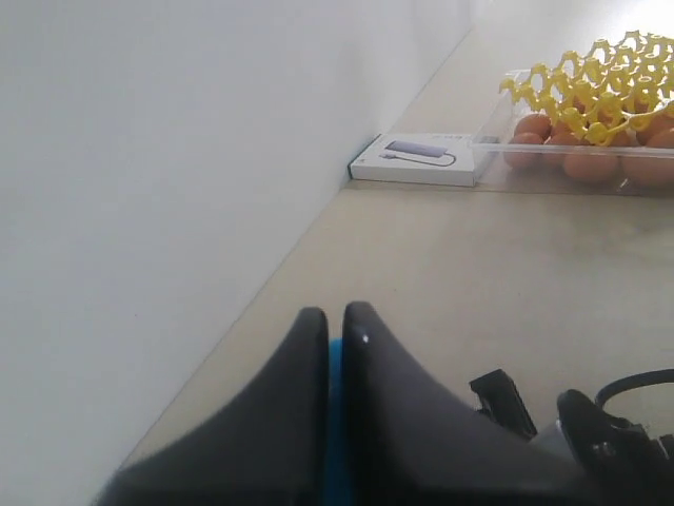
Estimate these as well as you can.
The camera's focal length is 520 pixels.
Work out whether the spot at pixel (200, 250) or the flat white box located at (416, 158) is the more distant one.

the flat white box located at (416, 158)

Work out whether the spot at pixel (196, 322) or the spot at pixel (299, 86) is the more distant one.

the spot at pixel (299, 86)

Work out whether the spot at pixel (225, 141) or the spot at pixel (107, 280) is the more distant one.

the spot at pixel (225, 141)

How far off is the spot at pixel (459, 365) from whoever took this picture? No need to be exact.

427mm

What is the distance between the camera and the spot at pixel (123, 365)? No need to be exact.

408mm

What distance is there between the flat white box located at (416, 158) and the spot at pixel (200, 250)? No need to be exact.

331mm

